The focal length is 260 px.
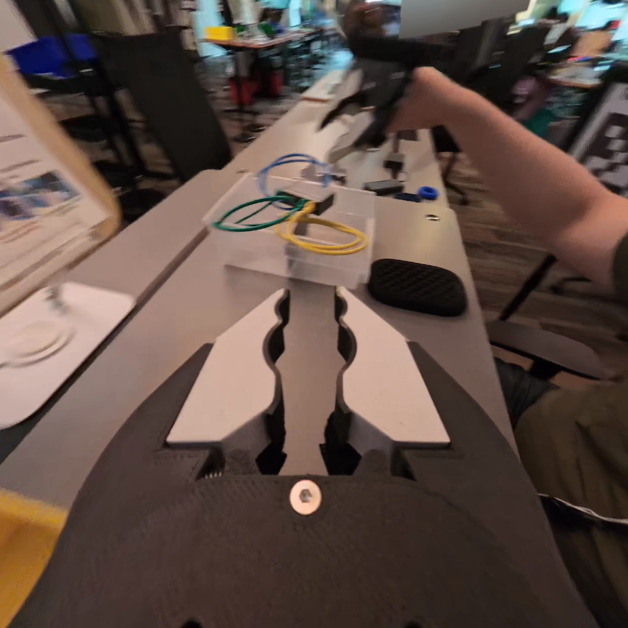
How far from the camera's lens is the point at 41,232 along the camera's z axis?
29.5 centimetres

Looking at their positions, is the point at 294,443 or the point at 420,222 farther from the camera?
the point at 420,222

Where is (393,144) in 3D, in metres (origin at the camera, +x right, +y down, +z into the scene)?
(0.360, -0.769, 1.192)

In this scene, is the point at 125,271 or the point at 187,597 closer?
the point at 187,597

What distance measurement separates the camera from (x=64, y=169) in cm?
32.2

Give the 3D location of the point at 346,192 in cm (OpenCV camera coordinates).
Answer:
(7.1, -26.3, 56.8)

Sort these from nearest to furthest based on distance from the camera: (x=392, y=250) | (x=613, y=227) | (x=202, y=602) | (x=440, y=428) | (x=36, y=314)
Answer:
(x=202, y=602) → (x=440, y=428) → (x=613, y=227) → (x=36, y=314) → (x=392, y=250)

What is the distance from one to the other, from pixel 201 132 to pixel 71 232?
0.908m

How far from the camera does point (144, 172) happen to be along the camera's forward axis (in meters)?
2.278

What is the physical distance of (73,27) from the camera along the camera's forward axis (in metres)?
1.606

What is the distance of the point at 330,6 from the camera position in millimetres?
3625

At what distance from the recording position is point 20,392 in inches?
13.12

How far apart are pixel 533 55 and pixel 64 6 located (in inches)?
115.80

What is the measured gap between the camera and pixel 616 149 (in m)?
0.554

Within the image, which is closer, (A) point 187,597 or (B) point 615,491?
(A) point 187,597

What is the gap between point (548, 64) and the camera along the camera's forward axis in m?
3.139

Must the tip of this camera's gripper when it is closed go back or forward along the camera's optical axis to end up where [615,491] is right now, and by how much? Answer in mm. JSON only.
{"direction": "forward", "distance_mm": 159}

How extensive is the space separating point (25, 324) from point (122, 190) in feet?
7.446

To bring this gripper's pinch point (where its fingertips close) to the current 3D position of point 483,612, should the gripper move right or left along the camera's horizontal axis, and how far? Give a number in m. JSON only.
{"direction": "right", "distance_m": 0.025}

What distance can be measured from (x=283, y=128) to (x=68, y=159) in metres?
1.169

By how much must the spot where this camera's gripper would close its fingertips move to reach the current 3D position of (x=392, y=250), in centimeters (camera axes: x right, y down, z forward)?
(18.0, -13.0, 44.7)

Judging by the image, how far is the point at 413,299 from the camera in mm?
472

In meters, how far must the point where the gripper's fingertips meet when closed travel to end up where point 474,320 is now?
0.433

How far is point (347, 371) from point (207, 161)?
3.938 ft

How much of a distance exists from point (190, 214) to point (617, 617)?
3.054 feet

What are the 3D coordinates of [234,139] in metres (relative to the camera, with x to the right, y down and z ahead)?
(-0.907, -1.996, 3.013)

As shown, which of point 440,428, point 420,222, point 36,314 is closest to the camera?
point 440,428
